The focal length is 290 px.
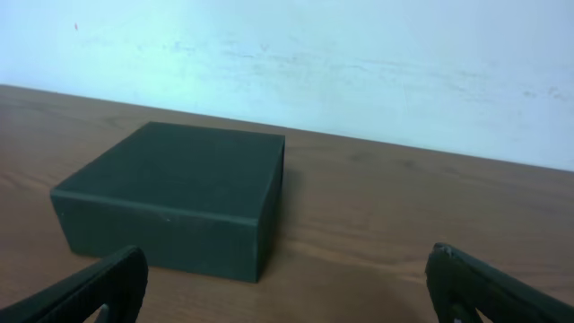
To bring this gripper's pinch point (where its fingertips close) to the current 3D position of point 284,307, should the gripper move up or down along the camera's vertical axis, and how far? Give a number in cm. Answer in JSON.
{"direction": "down", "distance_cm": 10.3}

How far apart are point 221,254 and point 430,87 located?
1.584ft

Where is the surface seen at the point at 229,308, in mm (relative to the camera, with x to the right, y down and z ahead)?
(-51, 136, 267)

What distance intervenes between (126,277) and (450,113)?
606 millimetres

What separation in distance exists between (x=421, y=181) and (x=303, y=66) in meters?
0.312

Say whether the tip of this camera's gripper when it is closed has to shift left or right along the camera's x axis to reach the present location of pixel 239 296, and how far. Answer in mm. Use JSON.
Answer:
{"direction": "left", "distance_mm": 42}

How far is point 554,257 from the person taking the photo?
1.133ft

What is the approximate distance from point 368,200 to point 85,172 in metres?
0.354

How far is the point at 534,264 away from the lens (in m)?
0.333

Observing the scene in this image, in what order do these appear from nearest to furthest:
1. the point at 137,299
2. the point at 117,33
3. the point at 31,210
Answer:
the point at 137,299, the point at 31,210, the point at 117,33

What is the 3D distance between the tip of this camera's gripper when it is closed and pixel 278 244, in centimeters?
25.3

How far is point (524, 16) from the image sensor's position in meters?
0.464

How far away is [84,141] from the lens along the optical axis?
0.538 meters

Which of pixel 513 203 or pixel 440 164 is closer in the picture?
pixel 513 203

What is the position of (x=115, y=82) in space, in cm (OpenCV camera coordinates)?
(-42.5, -19.4, 72.6)

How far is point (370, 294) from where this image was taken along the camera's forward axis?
287 mm

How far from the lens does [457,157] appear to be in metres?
0.566

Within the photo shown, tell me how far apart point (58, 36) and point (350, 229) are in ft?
2.705

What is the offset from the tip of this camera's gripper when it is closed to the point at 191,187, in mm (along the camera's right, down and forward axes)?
(-93, -8, 196)

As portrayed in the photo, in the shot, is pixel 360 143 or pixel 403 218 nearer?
pixel 403 218

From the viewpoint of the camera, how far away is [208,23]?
59.9cm

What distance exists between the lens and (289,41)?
573 mm

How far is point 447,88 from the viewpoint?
535mm

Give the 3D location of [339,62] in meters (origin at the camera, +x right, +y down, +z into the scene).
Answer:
(0.107, -0.190, 0.565)

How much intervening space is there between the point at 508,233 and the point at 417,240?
13.0 centimetres

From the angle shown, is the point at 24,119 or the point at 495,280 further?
the point at 24,119

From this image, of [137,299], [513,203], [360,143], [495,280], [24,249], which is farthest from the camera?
[360,143]
